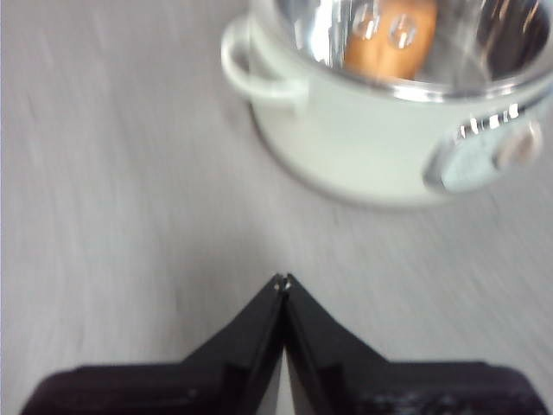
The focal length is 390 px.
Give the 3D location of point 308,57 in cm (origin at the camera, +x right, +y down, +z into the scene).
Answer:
(1.6, -9.6, 25.0)

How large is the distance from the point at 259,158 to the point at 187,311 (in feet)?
0.520

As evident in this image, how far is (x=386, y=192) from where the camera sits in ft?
1.023

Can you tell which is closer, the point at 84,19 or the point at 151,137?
the point at 151,137

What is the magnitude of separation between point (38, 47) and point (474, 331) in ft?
1.801

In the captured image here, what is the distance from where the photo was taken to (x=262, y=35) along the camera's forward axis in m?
0.271

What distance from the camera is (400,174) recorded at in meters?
0.290

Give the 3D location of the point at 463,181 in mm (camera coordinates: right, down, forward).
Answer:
(135, -19, 295)

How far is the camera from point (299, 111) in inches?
11.00

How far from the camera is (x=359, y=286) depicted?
317mm

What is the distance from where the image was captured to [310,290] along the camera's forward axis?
31.5 cm

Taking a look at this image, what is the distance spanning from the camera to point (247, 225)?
0.346 meters

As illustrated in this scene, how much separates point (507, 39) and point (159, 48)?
1.196 feet

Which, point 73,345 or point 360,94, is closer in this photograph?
point 360,94

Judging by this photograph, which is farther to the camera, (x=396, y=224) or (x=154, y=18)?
(x=154, y=18)

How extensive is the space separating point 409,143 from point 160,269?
0.715 feet

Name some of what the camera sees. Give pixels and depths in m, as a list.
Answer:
- pot (363,138): 0.270 m
- golden-brown potato (390,36): 0.327 m

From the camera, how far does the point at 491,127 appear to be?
25.3 centimetres
